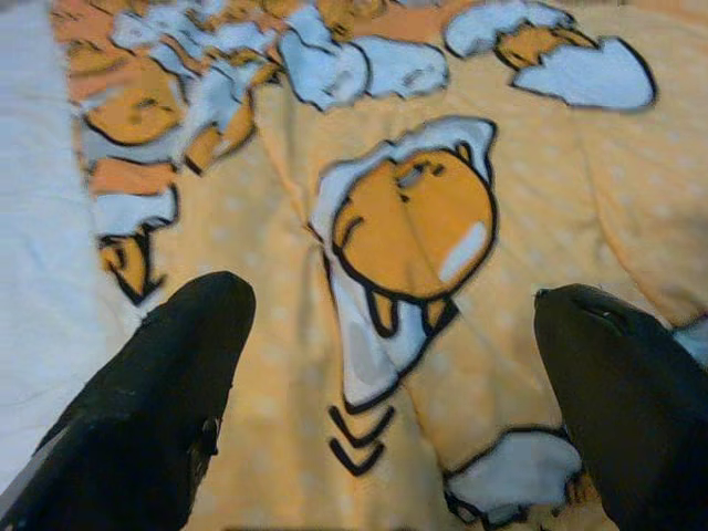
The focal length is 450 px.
Depth-wise, which is further back, the spot at <560, 309> or the spot at <687, 133>?
The spot at <687, 133>
does the spot at <80, 158> sit further than 26 centimeters away from the lens
(Y/N)
Y
what is distance between the spot at <560, 309> and the spot at <80, 158>
Roughly 49.2 centimeters
